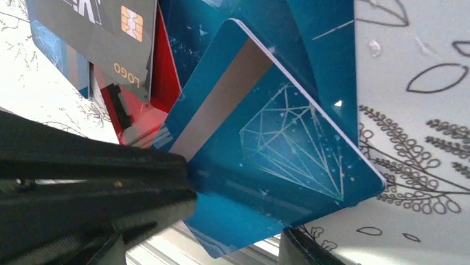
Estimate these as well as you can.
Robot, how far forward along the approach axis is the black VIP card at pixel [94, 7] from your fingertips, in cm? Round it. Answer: Around 5cm.
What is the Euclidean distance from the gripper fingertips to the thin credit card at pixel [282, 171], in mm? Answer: Around 36mm.
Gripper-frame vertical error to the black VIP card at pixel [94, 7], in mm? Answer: Up by 69mm.
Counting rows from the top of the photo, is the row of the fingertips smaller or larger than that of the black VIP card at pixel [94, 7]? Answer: Larger.
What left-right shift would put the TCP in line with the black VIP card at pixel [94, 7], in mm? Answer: Left by 42mm.
